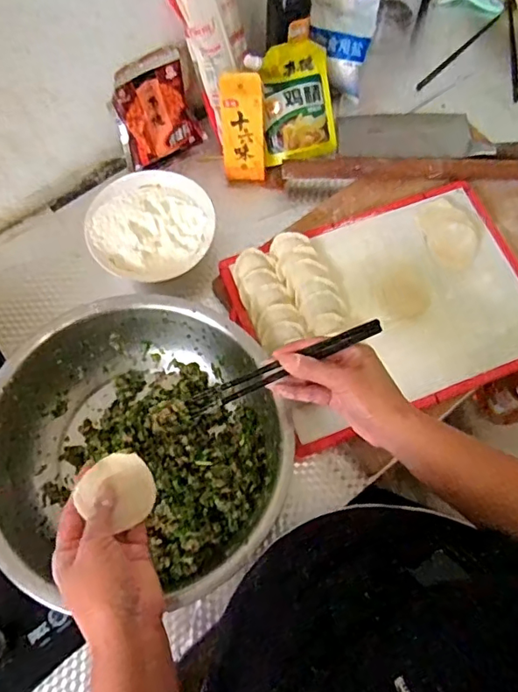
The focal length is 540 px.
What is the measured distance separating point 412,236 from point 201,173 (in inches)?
13.47

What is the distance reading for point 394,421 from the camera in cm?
47.3

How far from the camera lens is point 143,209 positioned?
74.0cm

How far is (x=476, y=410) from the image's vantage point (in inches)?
56.00

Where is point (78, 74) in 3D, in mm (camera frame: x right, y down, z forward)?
(-222, -334, 650)

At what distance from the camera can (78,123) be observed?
71.6 cm

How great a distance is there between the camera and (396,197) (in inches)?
30.35

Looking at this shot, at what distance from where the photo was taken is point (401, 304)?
2.331 ft

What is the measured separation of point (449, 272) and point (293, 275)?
21.0cm

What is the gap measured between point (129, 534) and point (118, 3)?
577 millimetres

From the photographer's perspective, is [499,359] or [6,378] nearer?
[6,378]

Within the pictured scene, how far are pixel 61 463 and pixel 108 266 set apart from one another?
25.4cm

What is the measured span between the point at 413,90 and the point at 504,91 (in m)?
0.15

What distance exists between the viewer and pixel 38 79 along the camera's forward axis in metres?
0.62

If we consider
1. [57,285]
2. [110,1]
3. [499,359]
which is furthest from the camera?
[57,285]

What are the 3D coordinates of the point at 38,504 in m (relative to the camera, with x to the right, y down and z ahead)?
(-0.250, 0.179, 0.629)

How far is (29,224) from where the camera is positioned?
0.78 meters

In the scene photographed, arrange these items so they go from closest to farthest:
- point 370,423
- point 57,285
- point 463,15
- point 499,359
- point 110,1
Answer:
point 370,423 → point 110,1 → point 499,359 → point 57,285 → point 463,15

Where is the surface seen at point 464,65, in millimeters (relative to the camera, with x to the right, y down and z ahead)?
(355, -486, 896)

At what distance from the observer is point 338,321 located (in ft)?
2.25

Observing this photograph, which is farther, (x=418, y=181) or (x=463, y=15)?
(x=463, y=15)

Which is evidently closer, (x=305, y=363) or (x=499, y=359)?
(x=305, y=363)

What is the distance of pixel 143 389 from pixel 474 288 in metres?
0.45
